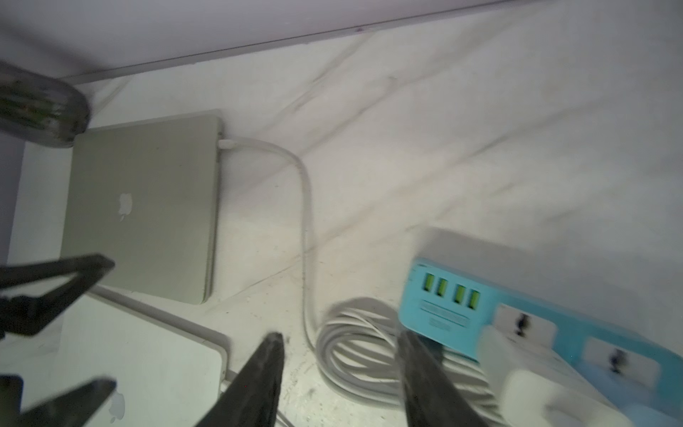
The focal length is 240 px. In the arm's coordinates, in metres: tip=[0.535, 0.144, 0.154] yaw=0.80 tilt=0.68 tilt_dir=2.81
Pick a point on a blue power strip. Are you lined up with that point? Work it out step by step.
Blue power strip: at (449, 303)
Where the gripper would land if lowered vertically: (386, 289)
Error right in the picture ≈ 0.050 m
Error up in the picture ≈ -0.003 m
Picture right, in the arm's axes = (cos(yaw), sin(yaw)) = (cos(0.80), sin(0.80)) = (0.697, 0.717)
Picture up, in the arm's axes = (-sin(yaw), cos(yaw)) = (-0.717, 0.697)
Move = error right × picture right + error up × picture up = 0.050 × (0.697, 0.717) + (-0.003) × (-0.717, 0.697) = (0.037, 0.034) m
New position = tip + move = (0.535, 0.144) + (0.037, 0.034) = (0.572, 0.178) m
Distance to move = √(0.037² + 0.034²) = 0.050 m
Lined up (within 0.02 m)? 0.050 ≥ 0.02, so no
